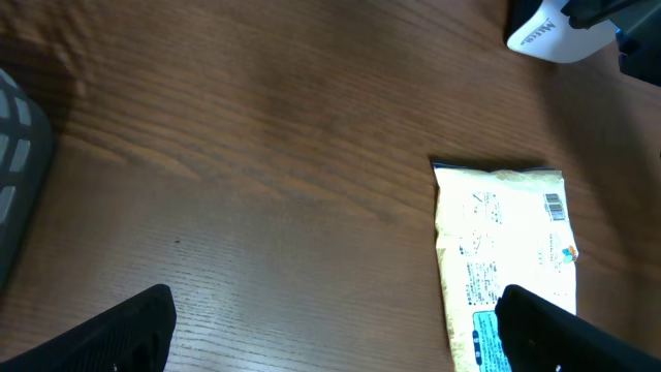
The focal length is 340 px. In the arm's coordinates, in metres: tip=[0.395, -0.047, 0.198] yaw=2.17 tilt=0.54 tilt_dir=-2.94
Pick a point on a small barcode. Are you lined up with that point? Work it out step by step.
Small barcode: pixel (554, 203)
Spot straight below the gripper: (279, 233)
Gap right in the picture ≈ 0.239 m
Gap up in the picture ≈ 0.028 m
Picture right, in the arm's axes = (cos(yaw), sin(yaw)) = (cos(2.17), sin(2.17)) = (-0.564, 0.826)
Picture up, in the arm's axes = (-sin(yaw), cos(yaw)) = (-0.826, -0.564)
Move = gap right · picture right + gap up · picture up = 0.239 · (-0.564, 0.826) + 0.028 · (-0.826, -0.564) = (-0.158, 0.182) m
Target = tip + move = (0.395, -0.047) + (-0.158, 0.182) = (0.237, 0.135) m
Distance to move = √((-0.158)² + 0.182²) = 0.241 m
Lined up (within 0.02 m)? 0.241 ≥ 0.02, so no
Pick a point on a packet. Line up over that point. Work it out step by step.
Packet: pixel (506, 244)
Spot straight below the gripper: (279, 233)
Gap right in the picture ≈ 0.198 m
Gap up in the picture ≈ -0.009 m
Picture right, in the arm's axes = (cos(yaw), sin(yaw)) = (cos(2.17), sin(2.17)) = (-0.564, 0.826)
Picture up, in the arm's axes = (-sin(yaw), cos(yaw)) = (-0.826, -0.564)
Move = gap right · picture right + gap up · picture up = 0.198 · (-0.564, 0.826) + (-0.009) · (-0.826, -0.564) = (-0.104, 0.169) m
Target = tip + move = (0.395, -0.047) + (-0.104, 0.169) = (0.291, 0.122) m
Distance to move = √((-0.104)² + 0.169²) = 0.198 m
Lined up before moving (within 0.02 m)? 0.198 ≥ 0.02, so no
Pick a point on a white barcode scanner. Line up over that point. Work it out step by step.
White barcode scanner: pixel (542, 36)
Spot straight below the gripper: (279, 233)
Gap right in the picture ≈ 0.242 m
Gap up in the picture ≈ 0.186 m
Picture right, in the arm's axes = (cos(yaw), sin(yaw)) = (cos(2.17), sin(2.17)) = (-0.564, 0.826)
Picture up, in the arm's axes = (-sin(yaw), cos(yaw)) = (-0.826, -0.564)
Move = gap right · picture right + gap up · picture up = 0.242 · (-0.564, 0.826) + 0.186 · (-0.826, -0.564) = (-0.290, 0.095) m
Target = tip + move = (0.395, -0.047) + (-0.290, 0.095) = (0.105, 0.048) m
Distance to move = √((-0.290)² + 0.095²) = 0.305 m
Lined up before moving (within 0.02 m)? 0.305 ≥ 0.02, so no
